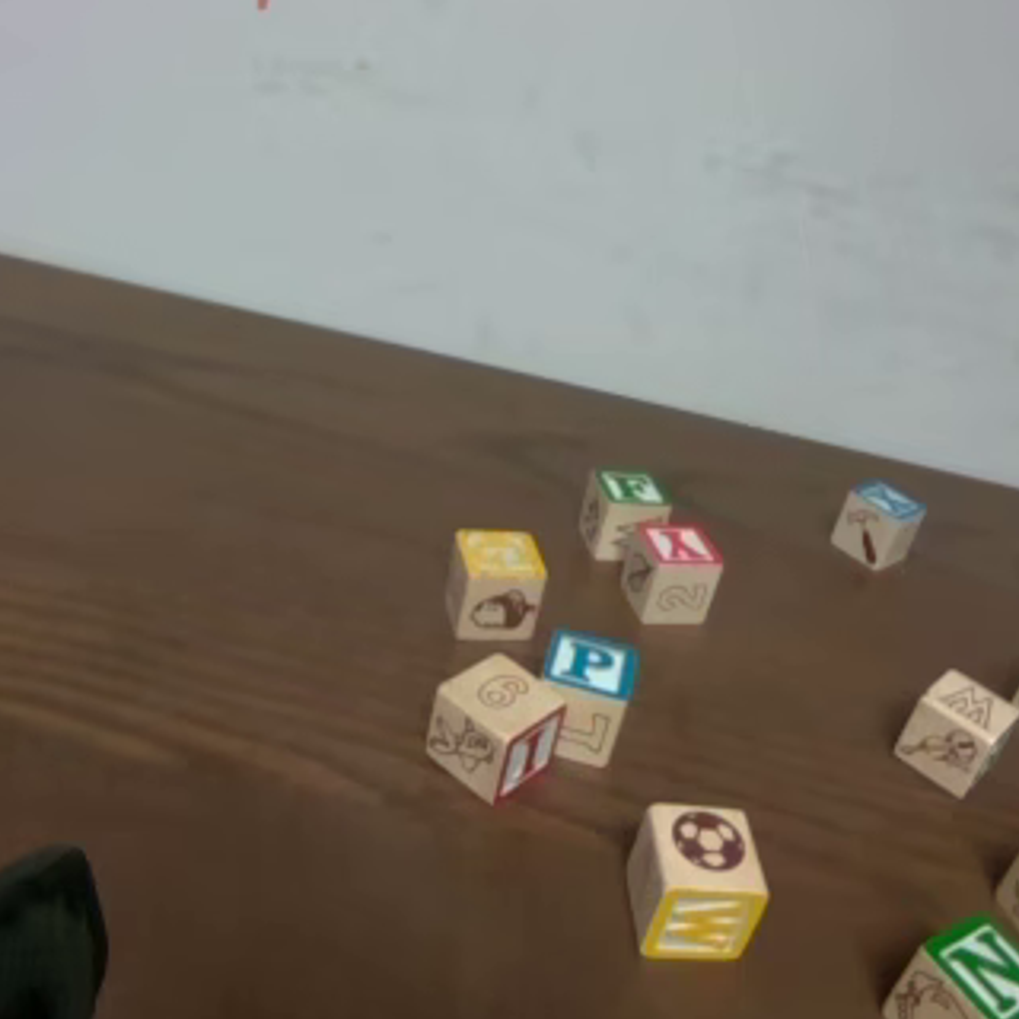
Query: Where along the depth axis is the pale yellow-faced cube seen at (953, 737), counting from the camera? No need to be exact. Reply in plain English.
Result: The camera is separated from the pale yellow-faced cube seen at (953, 737) by 15 in.
